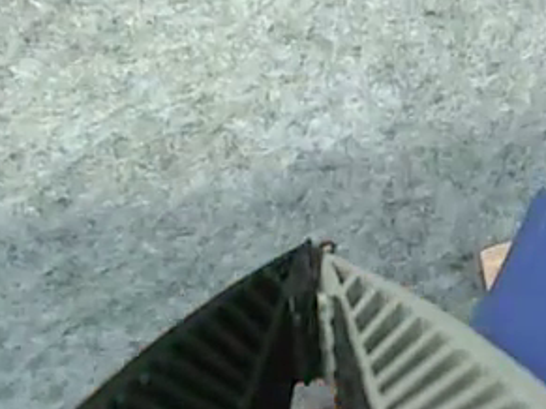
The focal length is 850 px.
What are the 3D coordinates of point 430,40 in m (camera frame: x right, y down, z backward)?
(0.026, -0.027, -0.137)

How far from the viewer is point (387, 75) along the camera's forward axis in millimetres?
139

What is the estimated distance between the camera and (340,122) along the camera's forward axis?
0.142 m

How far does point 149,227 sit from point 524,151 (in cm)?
6.5

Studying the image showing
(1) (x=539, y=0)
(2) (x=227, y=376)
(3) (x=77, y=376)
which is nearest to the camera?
(2) (x=227, y=376)

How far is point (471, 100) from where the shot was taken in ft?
0.451

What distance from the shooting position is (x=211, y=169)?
0.146 m

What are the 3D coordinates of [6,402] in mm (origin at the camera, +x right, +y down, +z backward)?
(-47, 35, -159)

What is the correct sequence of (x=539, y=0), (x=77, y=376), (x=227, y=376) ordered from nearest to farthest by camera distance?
(x=227, y=376) < (x=539, y=0) < (x=77, y=376)

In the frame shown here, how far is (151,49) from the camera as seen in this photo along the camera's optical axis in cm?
14.4

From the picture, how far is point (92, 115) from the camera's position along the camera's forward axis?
14.8 centimetres

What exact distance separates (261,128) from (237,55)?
1.3cm

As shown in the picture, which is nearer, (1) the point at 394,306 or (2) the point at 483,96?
(1) the point at 394,306

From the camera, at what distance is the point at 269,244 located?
0.482ft

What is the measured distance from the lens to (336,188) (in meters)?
0.143

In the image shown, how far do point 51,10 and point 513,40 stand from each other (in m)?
0.077

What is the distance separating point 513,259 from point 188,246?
0.056m

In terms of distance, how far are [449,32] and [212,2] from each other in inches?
1.57

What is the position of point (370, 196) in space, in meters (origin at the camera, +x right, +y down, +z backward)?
(0.016, -0.001, -0.143)

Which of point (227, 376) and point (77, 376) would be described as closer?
point (227, 376)

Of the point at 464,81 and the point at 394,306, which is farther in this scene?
the point at 464,81

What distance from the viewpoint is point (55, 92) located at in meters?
0.148

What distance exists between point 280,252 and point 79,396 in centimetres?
4.4
